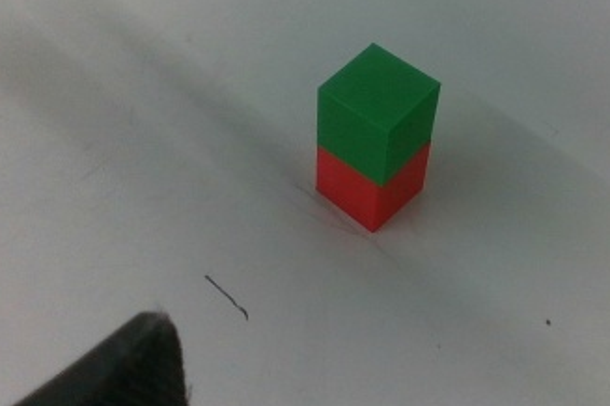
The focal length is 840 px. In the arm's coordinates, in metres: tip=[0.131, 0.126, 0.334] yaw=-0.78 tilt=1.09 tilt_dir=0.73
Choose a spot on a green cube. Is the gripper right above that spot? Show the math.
Green cube: at (379, 108)
Spot straight below the gripper: below the image
Offset right in the image ≈ 0.006 m
Offset up in the image ≈ 0.268 m
Image right, in the arm's axes = (cos(yaw), sin(yaw)) = (cos(-0.78), sin(-0.78)) = (0.711, -0.703)
Image up, in the arm's axes = (-sin(yaw), cos(yaw)) = (0.703, 0.711)
Move = offset right × image right + offset up × image up = 0.006 × (0.711, -0.703) + 0.268 × (0.703, 0.711) = (0.193, 0.186) m
Target = tip + move = (0.131, 0.126) + (0.193, 0.186) = (0.324, 0.312) m
Length of the move = √(0.193² + 0.186²) = 0.268 m
Lined up (within 0.02 m)? 0.268 ≥ 0.02, so no
